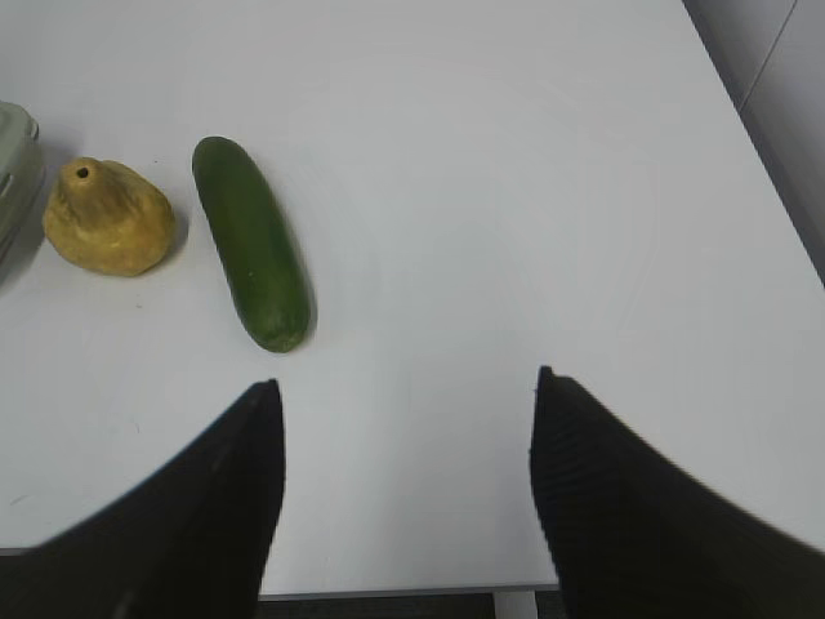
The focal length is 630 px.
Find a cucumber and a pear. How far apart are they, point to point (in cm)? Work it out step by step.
Cucumber: at (252, 243), depth ≈ 36.8 cm
Pear: at (108, 217), depth ≈ 35.6 cm
Gap in the image plane ≈ 7.7 cm
Depth gap = 36.8 - 35.6 = 1.2 cm
Distance = sqrt(gap in the image plane^2 + depth gap^2) = sqrt(7.7^2 + 1.2^2) = 7.8 cm
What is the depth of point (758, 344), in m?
0.375
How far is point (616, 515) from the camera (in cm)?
8.1
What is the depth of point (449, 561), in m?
0.306
